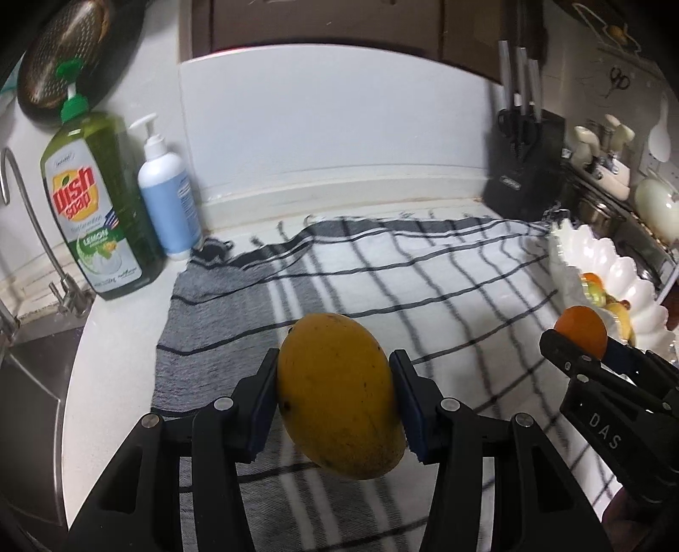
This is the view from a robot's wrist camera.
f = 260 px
1. If you measured from the camera, how much farther would the spot at pixel [284, 445] be than the spot at pixel [219, 429]?
The front-to-back separation from the spot at pixel [219, 429] back to the spot at pixel [284, 445] is 9.1 cm.
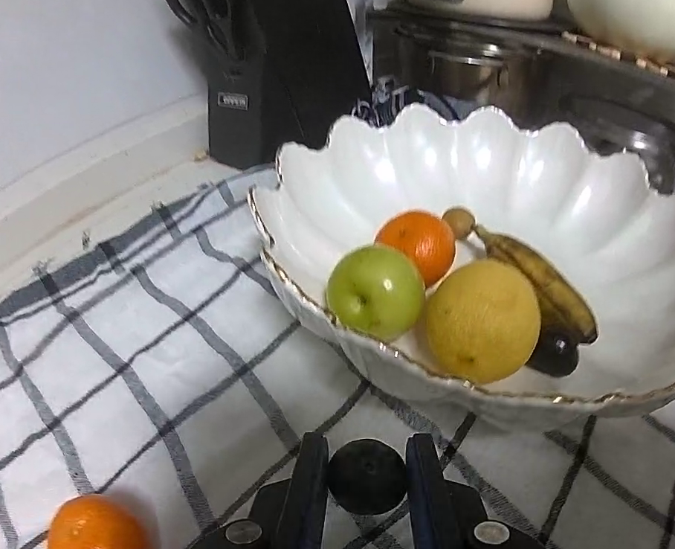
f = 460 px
2. If you measured from the camera, how much farther would the spot at pixel [43, 216] be than the spot at pixel [517, 387]?
The front-to-back separation from the spot at pixel [517, 387] back to the spot at pixel [43, 216] is 14.7 cm.
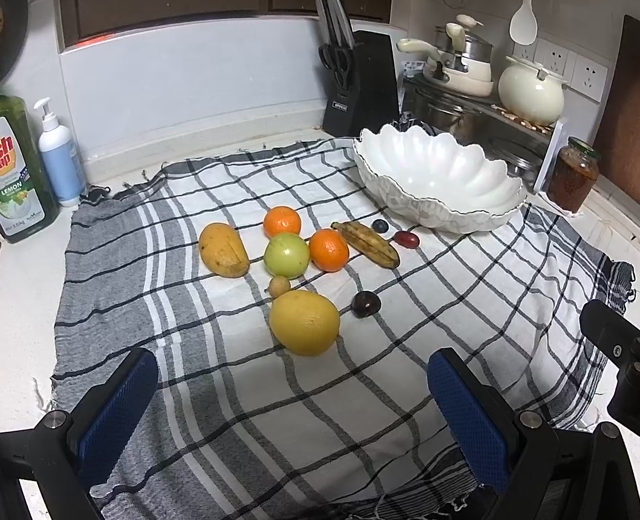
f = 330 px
3. If you measured from the camera, how much farther would the spot at pixel [323, 137] be than the spot at pixel [178, 384]?
The front-to-back separation from the spot at pixel [178, 384] back to the spot at pixel [323, 137] is 41.0 cm.
